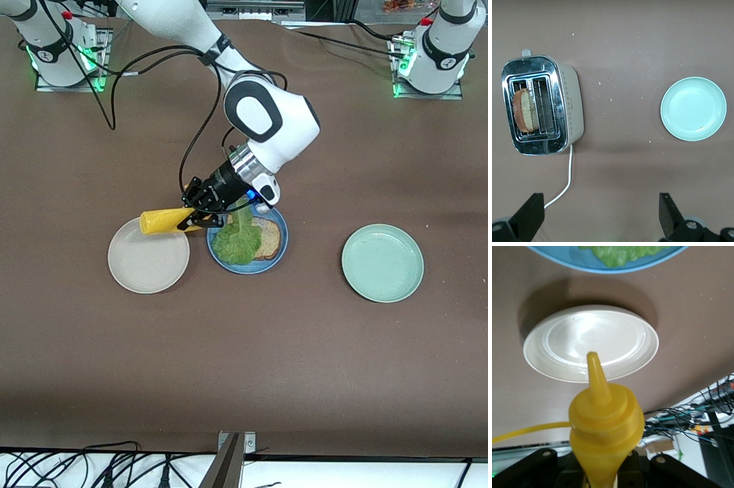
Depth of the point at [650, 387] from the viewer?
57.0 cm

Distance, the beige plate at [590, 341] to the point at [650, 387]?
31.6 cm

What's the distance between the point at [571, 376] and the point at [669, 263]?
25.4 cm

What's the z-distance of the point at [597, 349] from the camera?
33.0 cm

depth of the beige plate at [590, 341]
30.7 cm

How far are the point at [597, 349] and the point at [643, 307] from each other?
10.7 cm

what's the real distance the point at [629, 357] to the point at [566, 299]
16.2 cm

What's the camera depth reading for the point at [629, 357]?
35.7 cm

